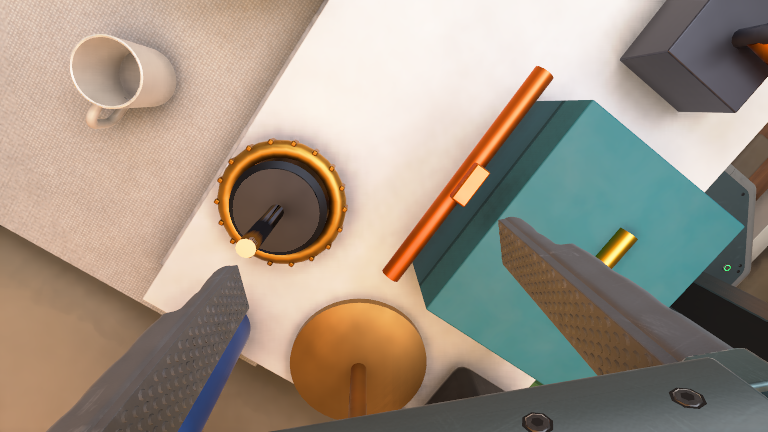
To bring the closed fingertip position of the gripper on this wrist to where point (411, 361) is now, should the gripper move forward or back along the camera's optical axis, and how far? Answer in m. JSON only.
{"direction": "forward", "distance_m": 0.334}

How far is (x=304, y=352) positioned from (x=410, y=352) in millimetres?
136

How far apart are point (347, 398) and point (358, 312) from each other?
123mm

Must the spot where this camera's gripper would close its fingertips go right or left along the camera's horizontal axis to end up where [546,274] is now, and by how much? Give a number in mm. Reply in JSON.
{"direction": "right", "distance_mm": 64}

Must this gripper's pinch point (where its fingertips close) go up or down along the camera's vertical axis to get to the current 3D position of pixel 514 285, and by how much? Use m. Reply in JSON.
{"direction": "down", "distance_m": 0.042}

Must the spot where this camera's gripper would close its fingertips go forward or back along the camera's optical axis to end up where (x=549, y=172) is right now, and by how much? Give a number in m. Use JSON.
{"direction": "forward", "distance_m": 0.163}

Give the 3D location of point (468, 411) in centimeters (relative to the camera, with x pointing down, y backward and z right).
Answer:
(3.3, -7.1, 1.4)

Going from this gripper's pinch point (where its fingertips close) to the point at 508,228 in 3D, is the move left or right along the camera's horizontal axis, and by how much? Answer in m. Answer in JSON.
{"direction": "right", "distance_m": 0.063}

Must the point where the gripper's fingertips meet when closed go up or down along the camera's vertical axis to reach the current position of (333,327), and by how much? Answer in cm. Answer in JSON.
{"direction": "down", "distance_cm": 11.6}

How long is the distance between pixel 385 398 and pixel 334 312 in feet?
0.46

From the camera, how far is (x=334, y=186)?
1.496 feet

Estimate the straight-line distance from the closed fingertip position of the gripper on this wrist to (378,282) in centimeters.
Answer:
33.0

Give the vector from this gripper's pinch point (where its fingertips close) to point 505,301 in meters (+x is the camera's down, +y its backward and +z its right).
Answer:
(0.059, -0.194, 0.123)

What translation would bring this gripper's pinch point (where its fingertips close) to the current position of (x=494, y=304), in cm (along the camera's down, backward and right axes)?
(6.2, -19.4, 11.3)

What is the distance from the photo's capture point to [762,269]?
1210 mm

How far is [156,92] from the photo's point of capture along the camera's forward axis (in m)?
0.49

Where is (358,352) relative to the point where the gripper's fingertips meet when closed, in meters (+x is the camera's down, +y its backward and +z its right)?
(0.150, -0.324, -0.027)

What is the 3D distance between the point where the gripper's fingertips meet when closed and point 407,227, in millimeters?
309

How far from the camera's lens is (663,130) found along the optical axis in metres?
0.50

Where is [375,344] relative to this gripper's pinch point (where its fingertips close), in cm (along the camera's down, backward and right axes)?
(14.0, -32.2, -0.5)
